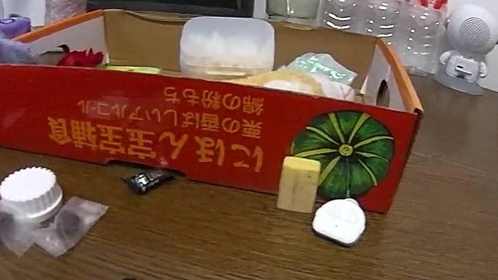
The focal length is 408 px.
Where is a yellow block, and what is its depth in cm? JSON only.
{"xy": [300, 183], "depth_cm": 23.3}
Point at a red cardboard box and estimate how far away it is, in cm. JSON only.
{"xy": [189, 132], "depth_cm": 23.8}
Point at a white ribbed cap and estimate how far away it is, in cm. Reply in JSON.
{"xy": [28, 198], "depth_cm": 20.0}
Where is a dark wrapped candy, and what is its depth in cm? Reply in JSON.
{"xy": [149, 179], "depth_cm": 24.4}
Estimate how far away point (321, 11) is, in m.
0.58
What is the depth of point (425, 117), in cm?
42.4
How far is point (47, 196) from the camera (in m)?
0.21
